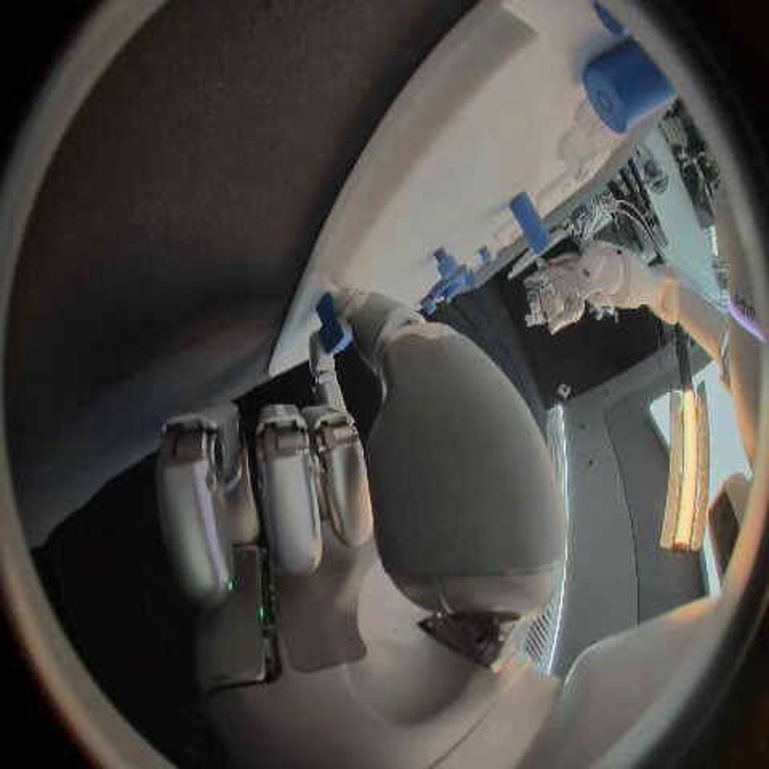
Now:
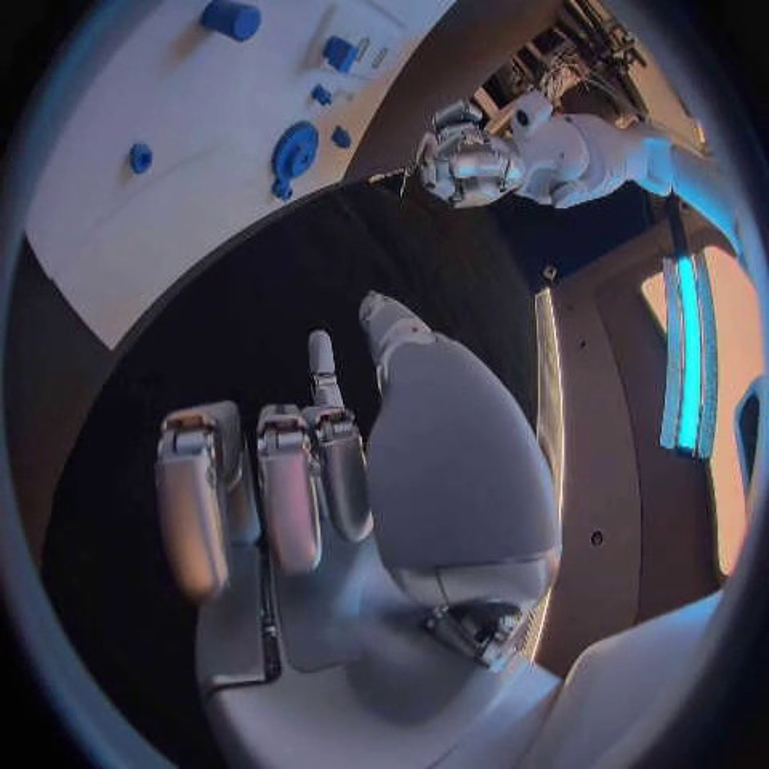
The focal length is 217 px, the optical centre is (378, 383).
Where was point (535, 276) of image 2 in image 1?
[550, 393]
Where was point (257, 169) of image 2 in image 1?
[428, 283]
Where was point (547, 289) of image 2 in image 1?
[559, 406]
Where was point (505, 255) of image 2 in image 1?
[525, 371]
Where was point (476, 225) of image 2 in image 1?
[503, 339]
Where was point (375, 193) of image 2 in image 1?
hidden
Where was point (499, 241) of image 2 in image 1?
[520, 356]
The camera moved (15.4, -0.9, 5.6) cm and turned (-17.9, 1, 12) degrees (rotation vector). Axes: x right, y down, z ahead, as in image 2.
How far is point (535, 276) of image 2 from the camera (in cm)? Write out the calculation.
Same point in image 1: (550, 393)
Lens distortion: too large to triangulate
Depth: about 201.3 cm
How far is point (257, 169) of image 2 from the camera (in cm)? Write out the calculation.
Same point in image 1: (428, 283)
Lens distortion: too large to triangulate
Depth: about 16.0 cm
